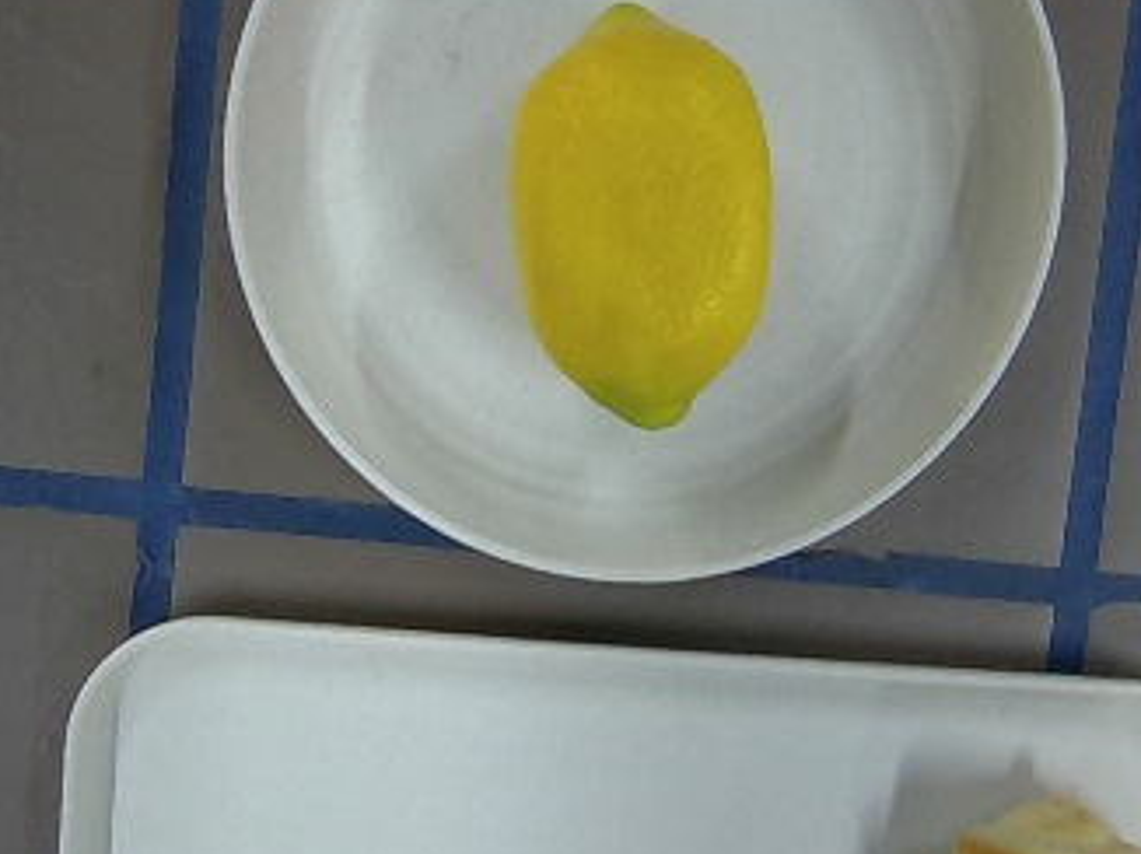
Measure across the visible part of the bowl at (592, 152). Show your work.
Physical span ≈ 19.6 cm
Opposite edges: (225, 152), (1062, 152)
Span in pixels = 1062 − 225 = 837 px
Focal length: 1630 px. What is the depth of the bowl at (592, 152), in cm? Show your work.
Distance from the camera = focal length × physical span ÷ span in pixels = 1630 × 19.6 ÷ 837 = 38.2 cm
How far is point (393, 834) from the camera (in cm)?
41.9
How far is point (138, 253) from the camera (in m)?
0.403
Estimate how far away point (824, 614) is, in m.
0.421
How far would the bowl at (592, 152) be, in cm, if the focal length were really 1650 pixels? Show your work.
Distance from the camera = focal length × physical span ÷ span in pixels = 1650 × 19.6 ÷ 837 = 38.6 cm
